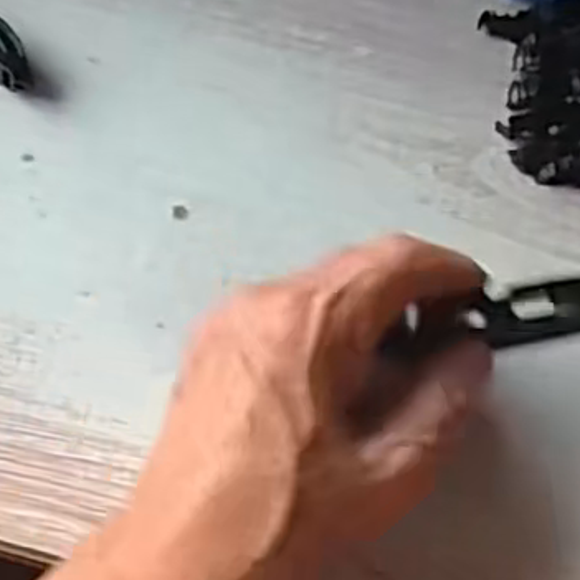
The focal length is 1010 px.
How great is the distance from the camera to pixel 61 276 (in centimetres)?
37.9

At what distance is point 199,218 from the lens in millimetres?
396

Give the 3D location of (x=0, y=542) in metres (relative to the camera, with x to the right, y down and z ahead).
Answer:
(-0.097, 0.085, 0.336)

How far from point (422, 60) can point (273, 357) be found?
0.196 meters

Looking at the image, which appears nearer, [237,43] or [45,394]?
[45,394]

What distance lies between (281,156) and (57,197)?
0.092 metres

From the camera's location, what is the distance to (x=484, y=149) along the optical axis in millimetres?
419

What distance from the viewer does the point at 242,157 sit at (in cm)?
40.8

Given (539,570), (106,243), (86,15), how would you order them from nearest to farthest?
(539,570), (106,243), (86,15)

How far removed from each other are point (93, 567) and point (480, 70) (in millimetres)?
262

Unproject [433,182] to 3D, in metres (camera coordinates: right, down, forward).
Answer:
(0.057, -0.043, 0.412)

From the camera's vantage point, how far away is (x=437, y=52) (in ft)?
1.432

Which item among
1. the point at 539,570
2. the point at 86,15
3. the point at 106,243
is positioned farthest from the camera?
the point at 86,15

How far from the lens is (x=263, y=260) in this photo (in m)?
0.389

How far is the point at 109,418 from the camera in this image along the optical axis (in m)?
0.357

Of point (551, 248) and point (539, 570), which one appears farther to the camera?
point (551, 248)

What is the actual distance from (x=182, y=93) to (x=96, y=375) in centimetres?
12.8

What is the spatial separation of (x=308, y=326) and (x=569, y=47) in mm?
207

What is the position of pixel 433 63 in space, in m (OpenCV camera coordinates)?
(0.061, -0.096, 0.433)

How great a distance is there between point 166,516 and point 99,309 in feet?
0.361

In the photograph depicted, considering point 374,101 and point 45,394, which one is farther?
point 374,101

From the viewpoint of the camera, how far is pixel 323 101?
421mm

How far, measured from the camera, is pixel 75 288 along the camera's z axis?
1.241 ft
